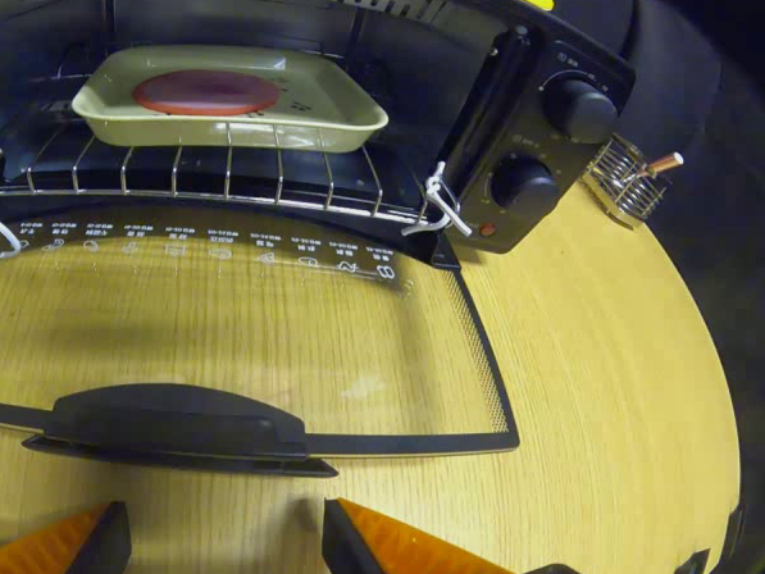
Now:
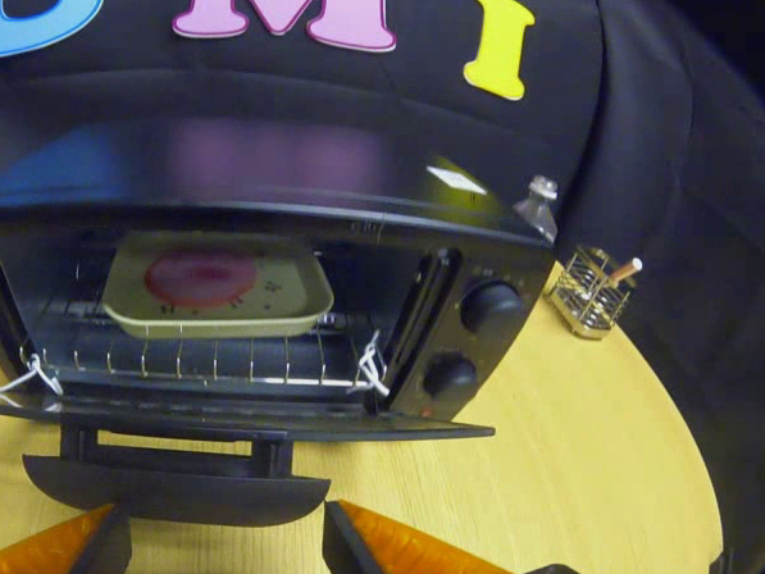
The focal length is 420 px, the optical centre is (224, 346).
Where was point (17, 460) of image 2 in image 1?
out of view
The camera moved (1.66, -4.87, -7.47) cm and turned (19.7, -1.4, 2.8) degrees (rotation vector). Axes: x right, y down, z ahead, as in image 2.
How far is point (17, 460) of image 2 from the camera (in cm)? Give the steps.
Match in image 1: out of view, so can't triangulate
Estimated depth ≈ 26.9 cm
